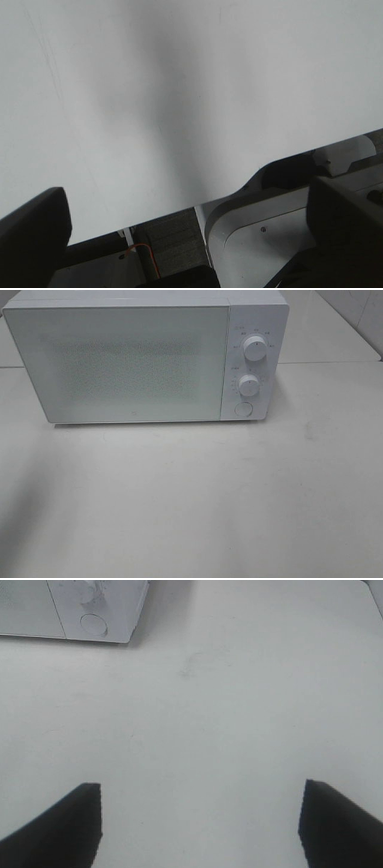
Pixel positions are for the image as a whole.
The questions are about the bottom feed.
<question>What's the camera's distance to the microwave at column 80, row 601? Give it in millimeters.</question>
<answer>508 mm</answer>
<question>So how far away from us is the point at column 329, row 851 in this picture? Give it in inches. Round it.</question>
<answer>4 in</answer>
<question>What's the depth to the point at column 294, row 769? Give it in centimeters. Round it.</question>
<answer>43 cm</answer>
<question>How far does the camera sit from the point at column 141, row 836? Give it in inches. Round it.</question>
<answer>15 in</answer>
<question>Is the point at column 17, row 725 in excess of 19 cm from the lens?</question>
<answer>Yes</answer>
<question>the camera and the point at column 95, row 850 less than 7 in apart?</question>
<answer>Yes</answer>
